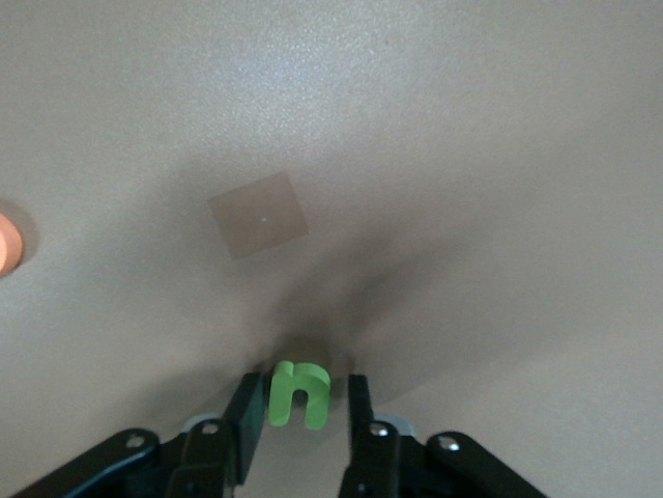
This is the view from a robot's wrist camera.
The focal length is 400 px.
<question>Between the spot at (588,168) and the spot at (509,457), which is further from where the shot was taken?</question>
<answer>The spot at (509,457) is further away.</answer>
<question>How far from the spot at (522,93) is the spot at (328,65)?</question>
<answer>Close to 68 millimeters.</answer>
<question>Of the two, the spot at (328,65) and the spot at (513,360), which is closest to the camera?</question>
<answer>The spot at (328,65) is nearer the lens.</answer>
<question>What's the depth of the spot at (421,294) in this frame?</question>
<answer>Maybe 154 millimeters.</answer>
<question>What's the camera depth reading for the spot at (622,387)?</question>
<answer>Close to 166 millimeters.</answer>
